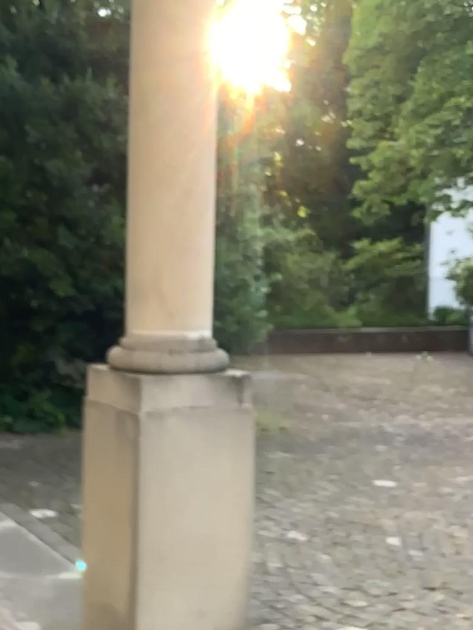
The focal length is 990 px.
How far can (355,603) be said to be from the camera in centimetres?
409

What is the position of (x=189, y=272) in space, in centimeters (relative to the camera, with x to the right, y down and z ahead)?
(-15, -13, 307)

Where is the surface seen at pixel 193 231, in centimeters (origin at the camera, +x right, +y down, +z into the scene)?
(-13, -26, 306)

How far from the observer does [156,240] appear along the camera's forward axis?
9.94ft

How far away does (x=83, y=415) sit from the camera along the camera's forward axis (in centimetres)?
313

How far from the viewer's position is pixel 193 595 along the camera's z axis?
3077 mm

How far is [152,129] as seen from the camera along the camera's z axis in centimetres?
301

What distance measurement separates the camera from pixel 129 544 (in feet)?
9.76

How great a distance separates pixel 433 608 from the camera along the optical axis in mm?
4133

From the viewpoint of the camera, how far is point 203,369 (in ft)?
10.0

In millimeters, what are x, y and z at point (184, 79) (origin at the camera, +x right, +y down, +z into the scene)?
(-158, -717, 3007)

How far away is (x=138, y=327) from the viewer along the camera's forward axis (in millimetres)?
3085
